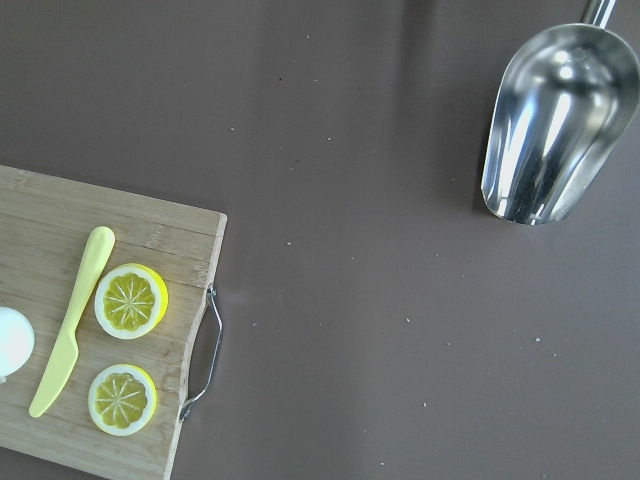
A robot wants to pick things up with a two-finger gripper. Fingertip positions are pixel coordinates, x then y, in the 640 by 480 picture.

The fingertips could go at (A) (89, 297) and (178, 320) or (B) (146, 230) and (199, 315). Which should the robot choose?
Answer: A

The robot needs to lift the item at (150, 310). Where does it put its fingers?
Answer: [[129, 250], [141, 349]]

